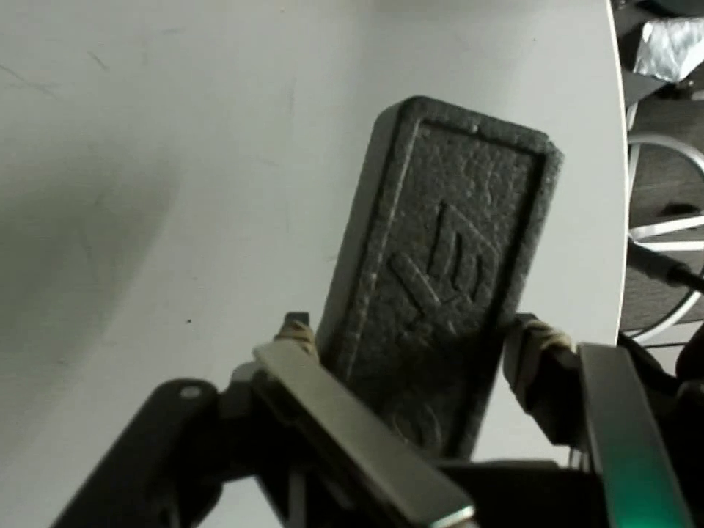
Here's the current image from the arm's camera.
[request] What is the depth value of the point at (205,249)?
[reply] about 23.8 cm
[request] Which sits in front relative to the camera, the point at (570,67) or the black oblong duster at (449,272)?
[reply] the black oblong duster at (449,272)
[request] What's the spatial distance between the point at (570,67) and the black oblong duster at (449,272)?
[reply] about 14.9 cm
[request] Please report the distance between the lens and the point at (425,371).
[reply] about 14.9 cm
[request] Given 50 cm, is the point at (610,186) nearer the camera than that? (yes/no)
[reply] yes
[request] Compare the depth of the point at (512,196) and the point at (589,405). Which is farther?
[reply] the point at (512,196)
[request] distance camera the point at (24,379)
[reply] about 24.0 cm
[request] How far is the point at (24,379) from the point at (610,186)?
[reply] about 29.0 cm
